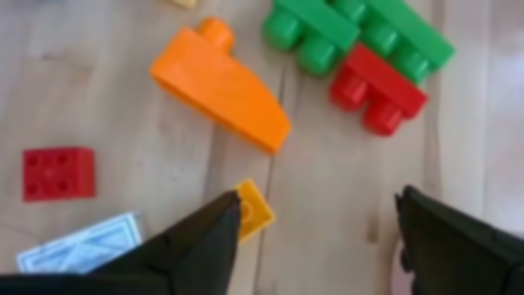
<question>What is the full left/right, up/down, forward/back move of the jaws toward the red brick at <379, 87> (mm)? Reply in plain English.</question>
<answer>Relative to the gripper's fingertips, the red brick at <379, 87> is positioned 48 mm right, 21 mm up and 125 mm forward.</answer>
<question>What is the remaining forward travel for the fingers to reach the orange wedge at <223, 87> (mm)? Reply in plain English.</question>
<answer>The gripper's remaining advance to be level with the orange wedge at <223, 87> is 106 mm.</answer>
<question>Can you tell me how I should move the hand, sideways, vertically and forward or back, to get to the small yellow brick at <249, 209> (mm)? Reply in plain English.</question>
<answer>In the tool frame, the small yellow brick at <249, 209> is offset from the fingertips by 39 mm left, 50 mm down and 81 mm forward.</answer>
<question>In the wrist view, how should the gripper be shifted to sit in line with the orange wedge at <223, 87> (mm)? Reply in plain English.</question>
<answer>To point right at the orange wedge at <223, 87>, I need to shift 55 mm left and 24 mm up.</answer>
